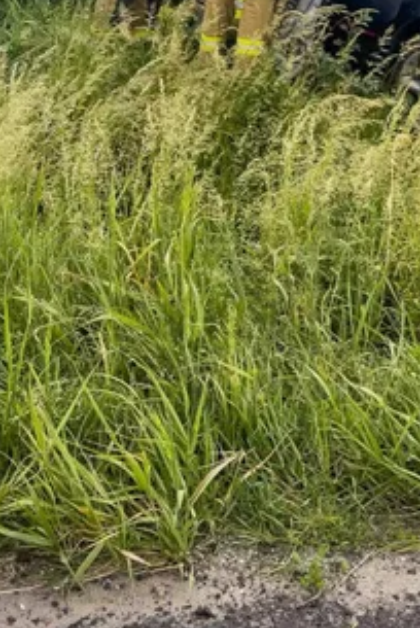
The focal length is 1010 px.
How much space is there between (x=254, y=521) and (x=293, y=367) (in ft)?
1.92

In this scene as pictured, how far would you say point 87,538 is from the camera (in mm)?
2516

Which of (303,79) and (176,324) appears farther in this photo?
(303,79)

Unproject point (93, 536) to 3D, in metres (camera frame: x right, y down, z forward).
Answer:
(-0.28, 0.54, 2.51)

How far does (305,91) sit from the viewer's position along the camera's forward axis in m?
5.19

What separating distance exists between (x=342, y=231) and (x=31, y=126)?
128 centimetres

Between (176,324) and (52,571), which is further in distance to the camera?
(176,324)

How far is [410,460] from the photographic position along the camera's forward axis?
2762 millimetres

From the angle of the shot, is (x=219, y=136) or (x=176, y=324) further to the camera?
(x=219, y=136)

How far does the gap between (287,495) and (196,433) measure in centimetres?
29

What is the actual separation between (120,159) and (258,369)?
1.91 meters

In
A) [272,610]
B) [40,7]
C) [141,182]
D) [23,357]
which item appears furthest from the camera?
[40,7]

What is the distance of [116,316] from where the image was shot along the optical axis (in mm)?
2994

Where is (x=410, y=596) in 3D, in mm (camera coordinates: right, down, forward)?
(475, 666, 2379)

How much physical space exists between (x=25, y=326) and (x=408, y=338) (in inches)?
48.8

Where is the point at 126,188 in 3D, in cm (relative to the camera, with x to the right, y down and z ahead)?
(-32, -48, 389)

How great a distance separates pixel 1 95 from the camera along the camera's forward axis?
13.8ft

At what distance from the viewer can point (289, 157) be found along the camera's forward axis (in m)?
3.80

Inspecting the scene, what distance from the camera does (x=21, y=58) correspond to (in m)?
5.60

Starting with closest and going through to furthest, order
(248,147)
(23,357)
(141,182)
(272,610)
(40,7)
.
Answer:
(272,610) → (23,357) → (141,182) → (248,147) → (40,7)

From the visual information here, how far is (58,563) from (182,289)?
101 cm

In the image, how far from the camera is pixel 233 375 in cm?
282

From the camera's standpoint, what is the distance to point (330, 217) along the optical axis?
3.71 metres
